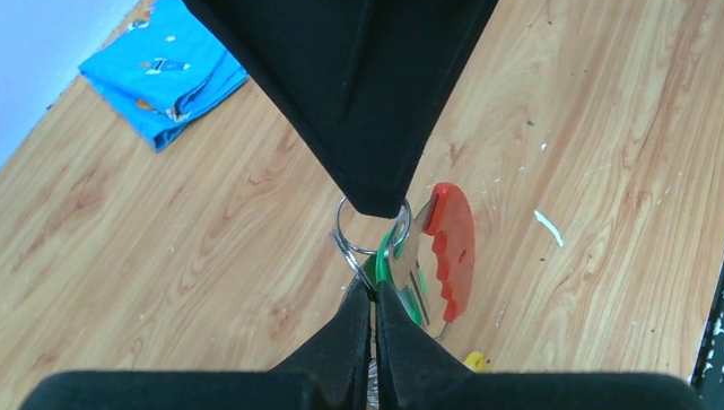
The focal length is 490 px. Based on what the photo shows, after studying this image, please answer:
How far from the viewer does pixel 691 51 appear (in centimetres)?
38.9

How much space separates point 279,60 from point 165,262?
1.233 feet

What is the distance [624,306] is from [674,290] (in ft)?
0.110

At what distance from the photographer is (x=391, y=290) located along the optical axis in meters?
0.132

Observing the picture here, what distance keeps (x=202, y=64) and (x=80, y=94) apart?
182 millimetres

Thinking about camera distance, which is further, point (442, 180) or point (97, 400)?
point (442, 180)

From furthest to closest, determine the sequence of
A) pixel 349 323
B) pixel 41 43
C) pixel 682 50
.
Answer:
pixel 41 43
pixel 682 50
pixel 349 323

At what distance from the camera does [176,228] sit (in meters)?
0.459

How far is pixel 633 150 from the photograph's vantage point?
363mm

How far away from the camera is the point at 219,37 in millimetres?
105

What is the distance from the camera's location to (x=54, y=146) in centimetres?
57.2

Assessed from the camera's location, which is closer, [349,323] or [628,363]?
[349,323]

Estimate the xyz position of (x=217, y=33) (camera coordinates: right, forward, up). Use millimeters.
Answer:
(-30, 105, 36)

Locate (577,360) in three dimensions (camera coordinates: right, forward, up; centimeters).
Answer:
(14.0, 30.7, -10.1)

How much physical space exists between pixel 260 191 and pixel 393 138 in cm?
34.1

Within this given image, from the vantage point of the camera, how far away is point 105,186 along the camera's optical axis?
20.22 inches

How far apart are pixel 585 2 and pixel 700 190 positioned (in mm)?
209

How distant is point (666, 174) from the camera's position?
0.347 metres

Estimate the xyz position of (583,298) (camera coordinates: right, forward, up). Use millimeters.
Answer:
(150, 323, -64)

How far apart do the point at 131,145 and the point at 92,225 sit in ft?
0.316

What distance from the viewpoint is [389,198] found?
5.47 inches

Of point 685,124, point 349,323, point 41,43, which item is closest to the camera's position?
point 349,323

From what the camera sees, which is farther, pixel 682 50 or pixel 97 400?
pixel 682 50
